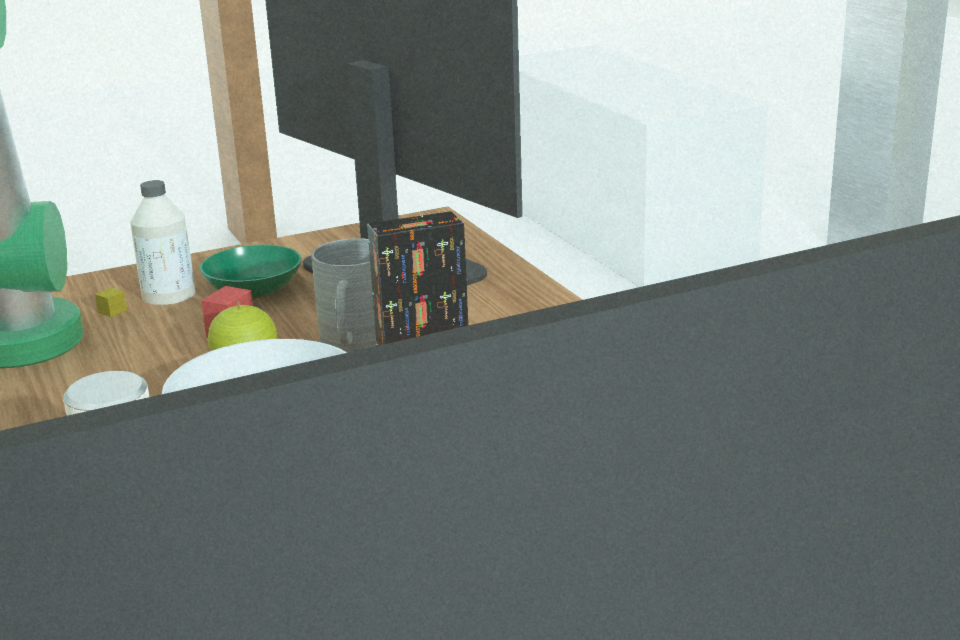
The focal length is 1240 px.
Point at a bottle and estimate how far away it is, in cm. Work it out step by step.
Position in the image: (161, 247)
Opposite edges: (151, 180), (170, 303)
Apparent size = √((170 − 151)² + (303 − 180)²) = 124 px
Physical size ≈ 15.8 cm
Depth = focal length × physical size / apparent size = 1240 × 15.8 / 124 = 158.0 cm
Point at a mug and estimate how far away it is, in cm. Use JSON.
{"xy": [344, 294], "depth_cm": 136.0}
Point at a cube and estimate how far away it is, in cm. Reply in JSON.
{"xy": [111, 302], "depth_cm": 154.7}
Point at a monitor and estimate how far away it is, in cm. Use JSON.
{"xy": [405, 96], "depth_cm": 151.4}
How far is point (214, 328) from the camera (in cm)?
136.9
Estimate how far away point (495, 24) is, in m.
1.344
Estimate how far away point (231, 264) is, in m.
1.645
